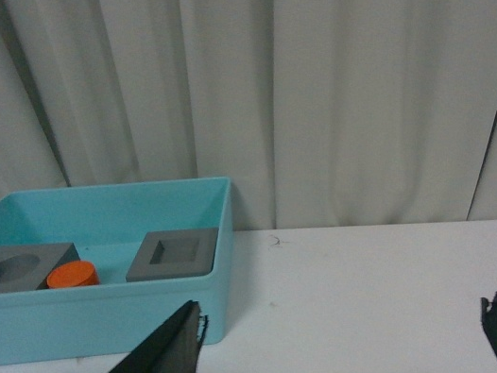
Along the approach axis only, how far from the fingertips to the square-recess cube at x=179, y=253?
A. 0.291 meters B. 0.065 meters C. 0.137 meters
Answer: A
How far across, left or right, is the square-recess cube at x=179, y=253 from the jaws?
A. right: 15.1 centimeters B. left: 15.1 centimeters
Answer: B
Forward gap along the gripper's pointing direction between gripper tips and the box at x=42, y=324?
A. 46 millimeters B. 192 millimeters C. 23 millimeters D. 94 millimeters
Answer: B
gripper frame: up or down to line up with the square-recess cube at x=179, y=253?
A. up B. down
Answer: B
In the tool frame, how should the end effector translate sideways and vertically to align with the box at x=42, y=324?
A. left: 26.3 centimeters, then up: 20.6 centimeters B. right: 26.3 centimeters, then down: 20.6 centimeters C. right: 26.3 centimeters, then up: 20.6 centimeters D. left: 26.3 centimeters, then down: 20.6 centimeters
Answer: D
